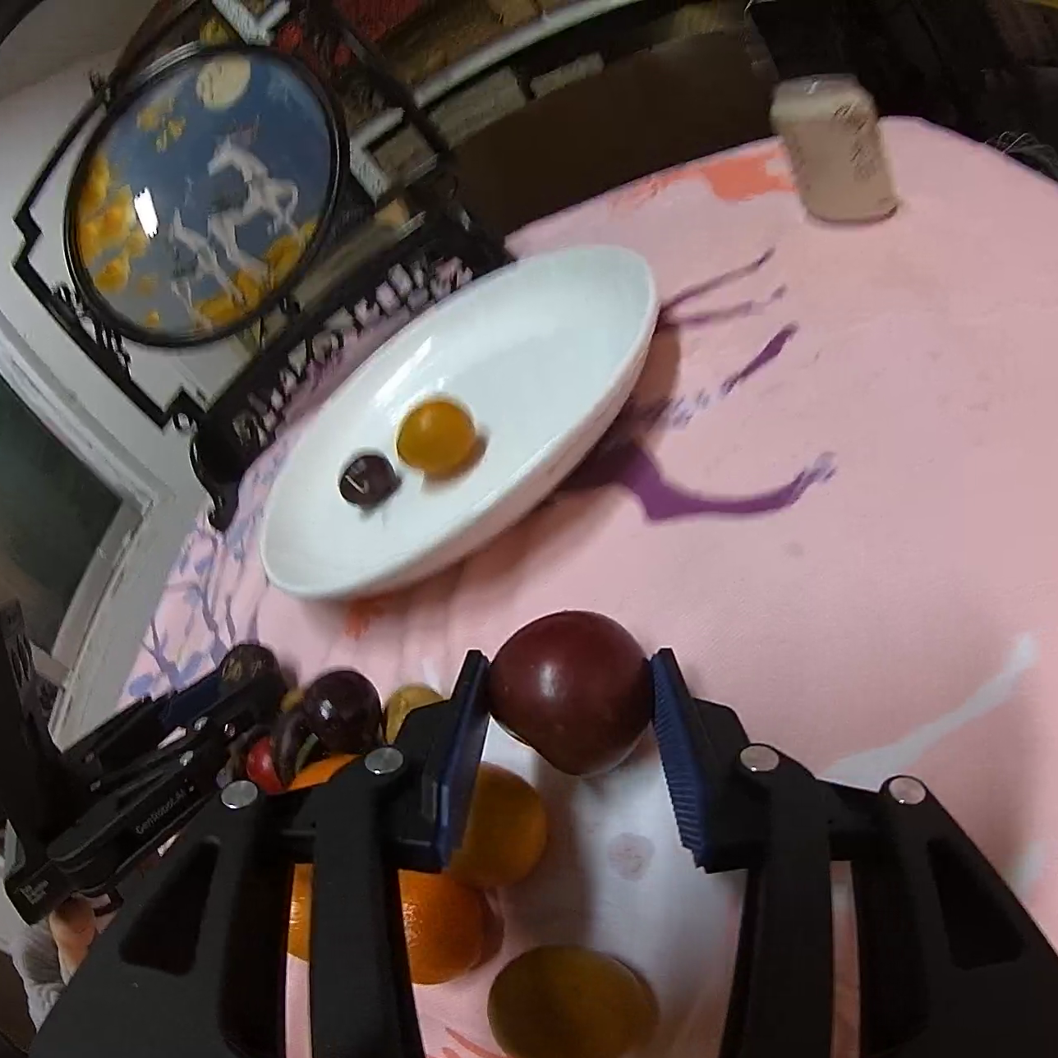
(1) Which is closer: the dark cherry at pixel (569, 680), the drink can at pixel (852, 172)?
Solution: dark cherry
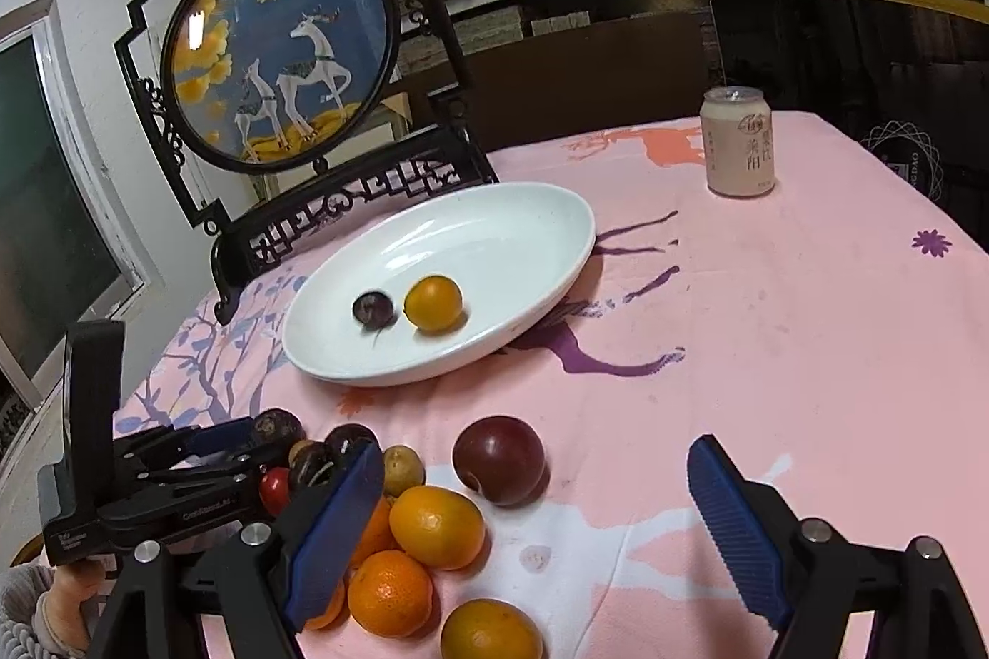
(2) Which is closer: the black stand at pixel (435, 160), the dark cherry at pixel (499, 453)?
Solution: dark cherry
